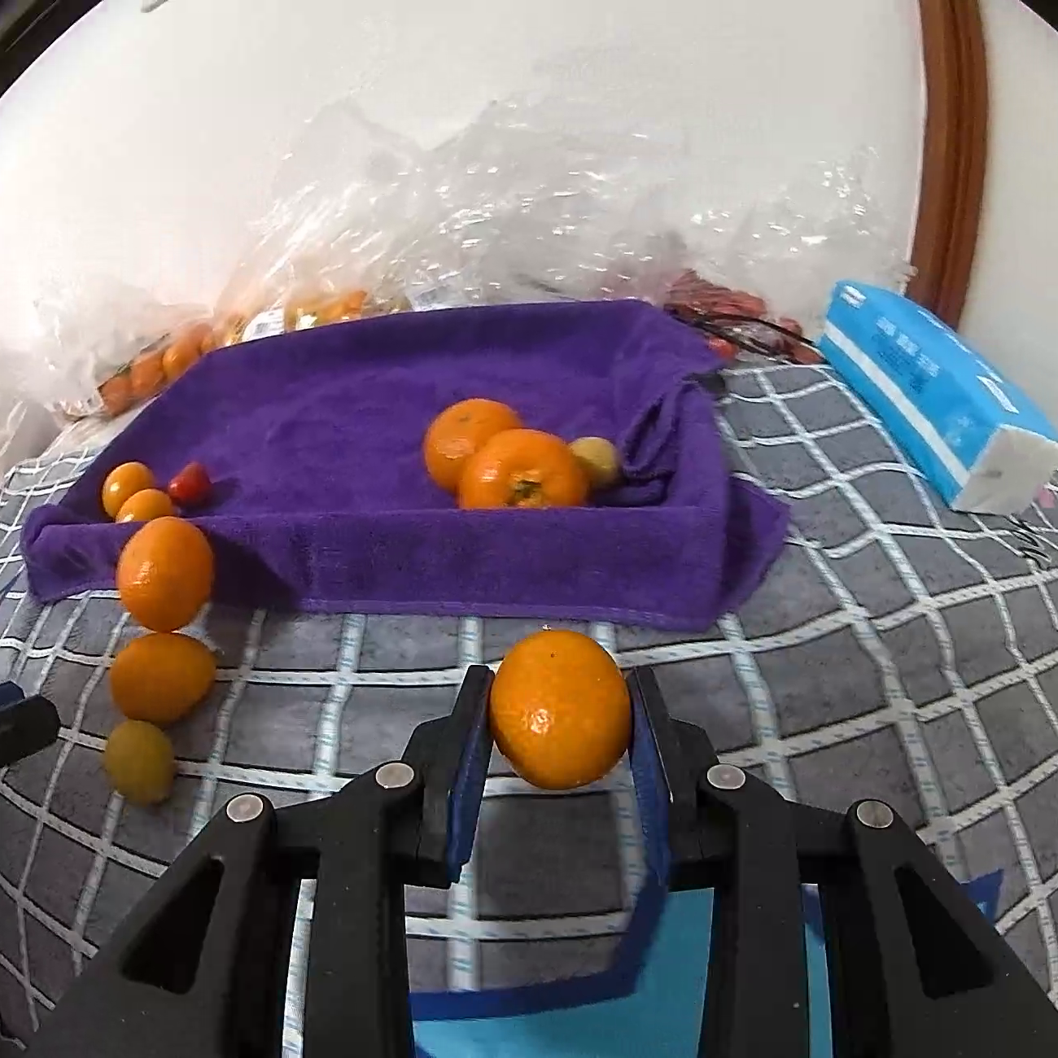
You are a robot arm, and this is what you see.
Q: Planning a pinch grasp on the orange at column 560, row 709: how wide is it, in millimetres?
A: approx. 30 millimetres
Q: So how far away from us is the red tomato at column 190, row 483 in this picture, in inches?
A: approx. 7.8 inches
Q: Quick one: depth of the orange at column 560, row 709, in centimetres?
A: approx. 9.5 centimetres
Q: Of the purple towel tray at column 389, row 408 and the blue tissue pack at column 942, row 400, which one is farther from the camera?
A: the purple towel tray
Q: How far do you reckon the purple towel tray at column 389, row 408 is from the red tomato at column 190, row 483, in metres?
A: approx. 0.118 metres
